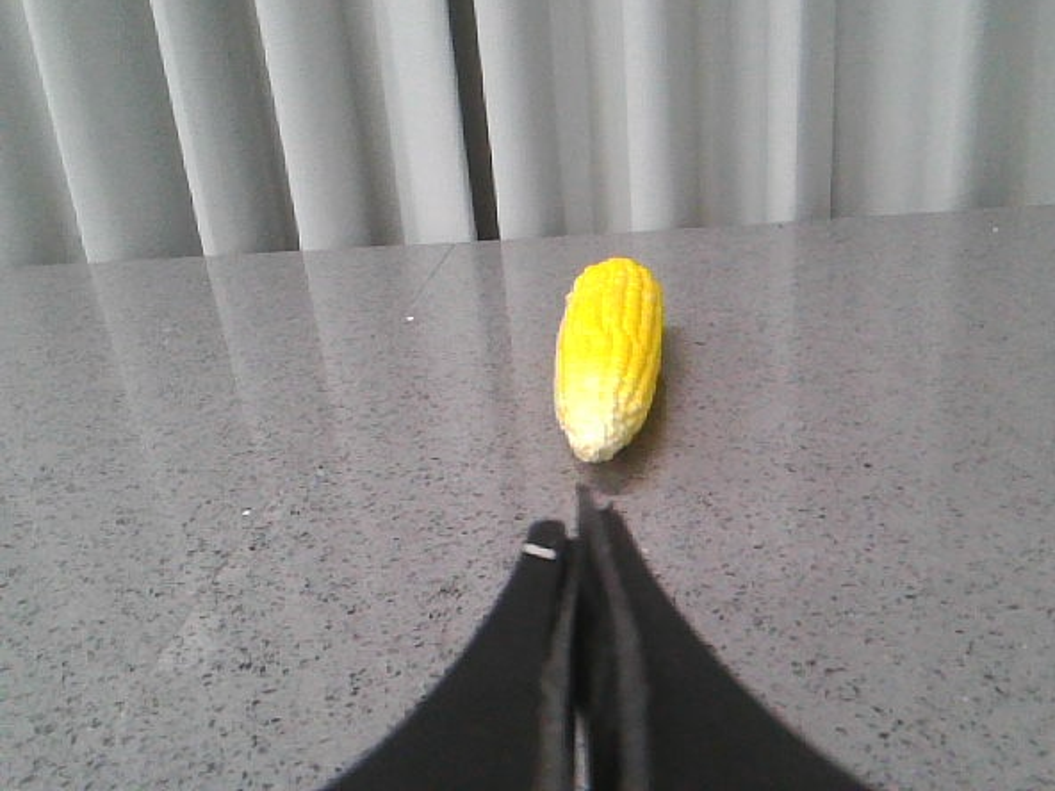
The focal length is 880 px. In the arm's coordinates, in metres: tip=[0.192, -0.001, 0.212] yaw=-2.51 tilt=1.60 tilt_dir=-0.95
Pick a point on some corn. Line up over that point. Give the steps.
Corn: pixel (610, 355)
Going straight down, the gripper lands: below the picture
Offset right in the picture ≈ 0.009 m
Offset up in the picture ≈ 0.246 m
Picture right, in the arm's axes = (cos(yaw), sin(yaw)) = (cos(-2.51), sin(-2.51)) = (-0.807, -0.590)
Picture up, in the arm's axes = (-sin(yaw), cos(yaw)) = (0.590, -0.807)
Move = offset right × picture right + offset up × picture up = 0.009 × (-0.807, -0.590) + 0.246 × (0.590, -0.807) = (0.138, -0.204) m
New position = tip + move = (0.192, -0.001) + (0.138, -0.204) = (0.330, -0.205) m
Length of the move = √(0.138² + (-0.204)²) = 0.246 m
Lined up before the move (within 0.02 m)? 0.246 ≥ 0.02, so no
